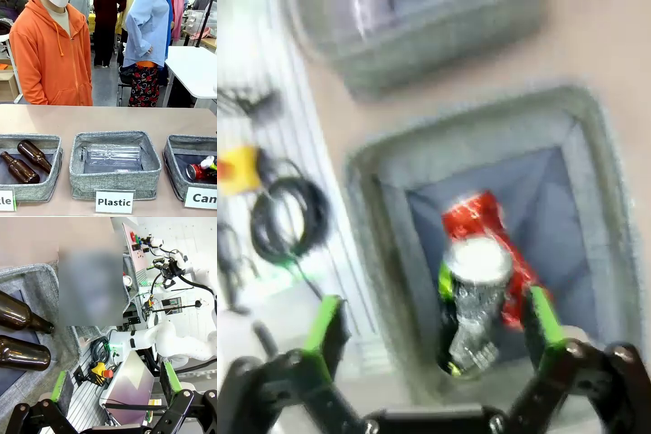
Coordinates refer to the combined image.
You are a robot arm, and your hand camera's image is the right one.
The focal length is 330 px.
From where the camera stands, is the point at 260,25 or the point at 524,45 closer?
the point at 524,45

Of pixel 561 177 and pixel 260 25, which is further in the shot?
pixel 260 25

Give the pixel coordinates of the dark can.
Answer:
[471,303]

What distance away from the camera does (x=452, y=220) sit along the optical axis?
0.281 meters

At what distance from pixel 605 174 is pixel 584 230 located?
0.064 m

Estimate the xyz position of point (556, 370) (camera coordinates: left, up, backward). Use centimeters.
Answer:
(-3.7, -4.6, -8.7)

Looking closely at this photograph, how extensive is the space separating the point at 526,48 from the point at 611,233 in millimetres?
204

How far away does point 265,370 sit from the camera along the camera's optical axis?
89 millimetres

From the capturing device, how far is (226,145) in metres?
0.566

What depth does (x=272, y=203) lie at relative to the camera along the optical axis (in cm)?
52.8

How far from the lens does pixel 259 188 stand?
0.524 meters

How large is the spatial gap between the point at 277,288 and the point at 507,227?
0.377 m

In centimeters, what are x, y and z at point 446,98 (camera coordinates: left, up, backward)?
(-1.3, 12.2, -32.8)

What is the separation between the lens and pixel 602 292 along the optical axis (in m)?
0.295

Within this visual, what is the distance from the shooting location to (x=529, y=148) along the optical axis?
0.996ft

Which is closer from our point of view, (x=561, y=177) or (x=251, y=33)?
(x=561, y=177)

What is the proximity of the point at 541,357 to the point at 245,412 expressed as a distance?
97mm

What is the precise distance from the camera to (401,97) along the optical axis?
1.113 feet
